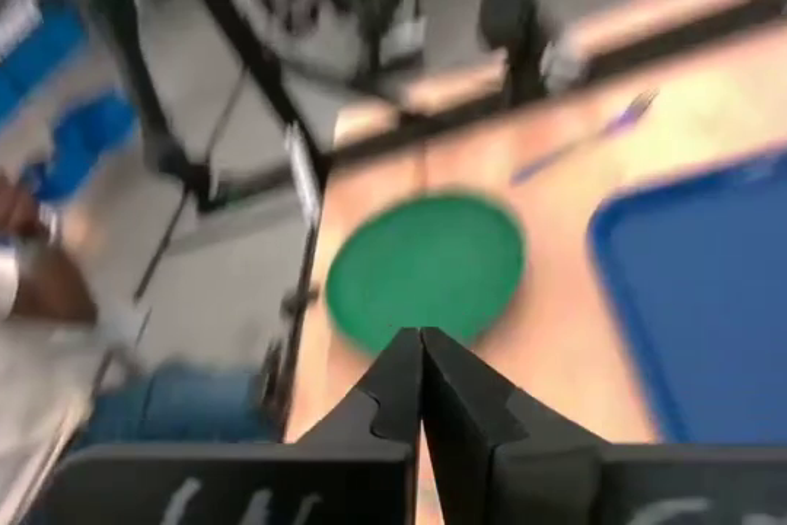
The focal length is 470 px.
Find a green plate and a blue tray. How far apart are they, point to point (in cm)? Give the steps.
Green plate: at (429, 263), depth ≈ 59.7 cm
Blue tray: at (713, 242), depth ≈ 45.9 cm
Gap across the image ≈ 26.4 cm
Depth gap = 59.7 − 45.9 = 13.8 cm
Total distance = √(gap across the image² + depth gap²) = √(26.4² + 13.8²) = 29.8 cm
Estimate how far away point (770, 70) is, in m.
0.563
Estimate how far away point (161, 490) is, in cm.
3.5
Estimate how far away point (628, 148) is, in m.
0.580
